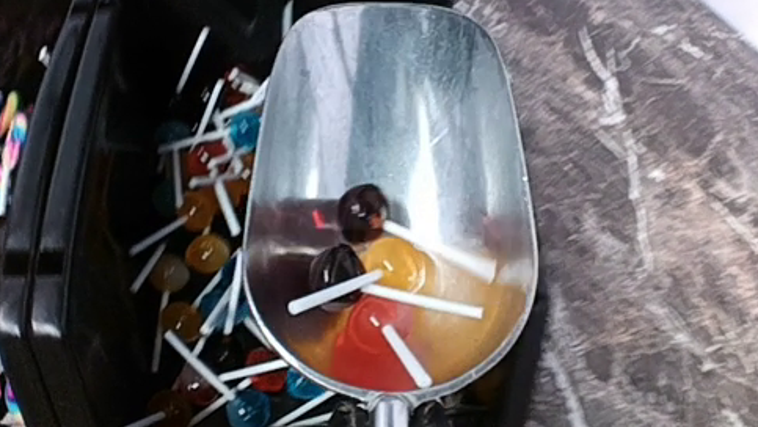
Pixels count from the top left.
Should the black tray @ (91, 330) go left or right if it is to be horizontally centred in this photo?
=> right
where is the black tray @ (91, 330) relative to the metal scoop @ (391, 96) in camera left/right, up/down, forward/back terms?
=> 73 millimetres to the left, 57 millimetres down, 18 millimetres back
